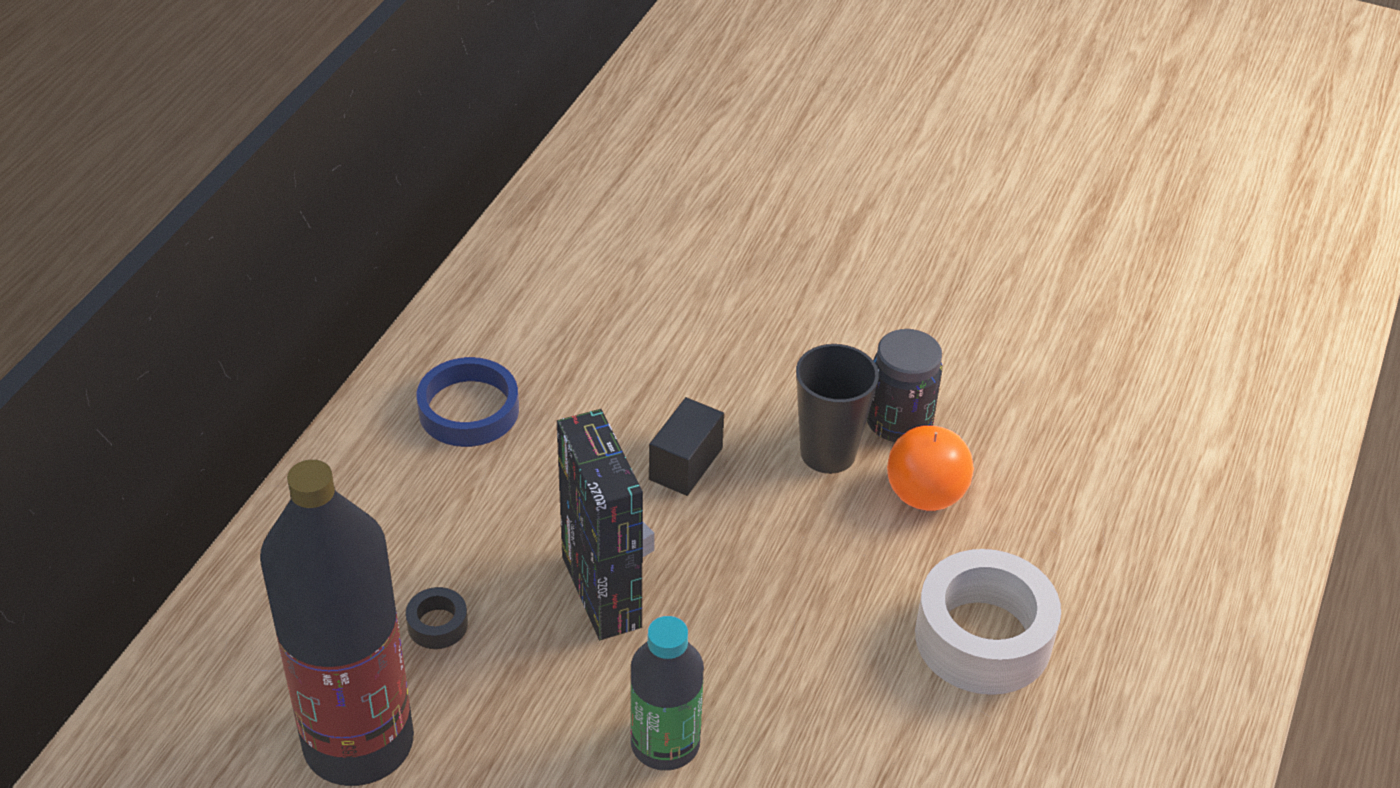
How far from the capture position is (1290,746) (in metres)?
2.574

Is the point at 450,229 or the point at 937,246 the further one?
the point at 450,229

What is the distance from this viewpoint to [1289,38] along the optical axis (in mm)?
2191

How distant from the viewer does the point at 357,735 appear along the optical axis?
139.4 centimetres

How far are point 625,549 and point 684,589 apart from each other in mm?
129

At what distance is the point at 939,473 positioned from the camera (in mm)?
1607

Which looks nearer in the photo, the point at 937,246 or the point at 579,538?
the point at 579,538

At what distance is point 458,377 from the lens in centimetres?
174.7

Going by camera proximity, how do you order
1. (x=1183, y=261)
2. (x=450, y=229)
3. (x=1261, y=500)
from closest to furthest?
1. (x=1261, y=500)
2. (x=1183, y=261)
3. (x=450, y=229)

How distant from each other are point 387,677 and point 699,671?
0.232 meters

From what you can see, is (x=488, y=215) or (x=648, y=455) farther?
(x=488, y=215)

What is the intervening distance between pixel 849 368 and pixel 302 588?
1.918 ft

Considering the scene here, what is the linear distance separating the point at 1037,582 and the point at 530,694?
0.428 meters

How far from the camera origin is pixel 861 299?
1.849 metres

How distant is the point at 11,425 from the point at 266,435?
41.5 cm

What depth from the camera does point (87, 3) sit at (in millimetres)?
3761

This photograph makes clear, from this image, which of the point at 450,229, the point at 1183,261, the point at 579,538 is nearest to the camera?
the point at 579,538

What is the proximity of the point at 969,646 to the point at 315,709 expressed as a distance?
1.693 feet

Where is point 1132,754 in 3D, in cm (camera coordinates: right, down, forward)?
(34.5, 28.8, 148.0)

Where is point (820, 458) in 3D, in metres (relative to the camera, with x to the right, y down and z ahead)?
(0.108, 0.058, 1.668)

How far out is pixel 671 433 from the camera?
1.646m

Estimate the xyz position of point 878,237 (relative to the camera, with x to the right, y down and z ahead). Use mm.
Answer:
(185, -162, 1917)

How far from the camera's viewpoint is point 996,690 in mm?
1513
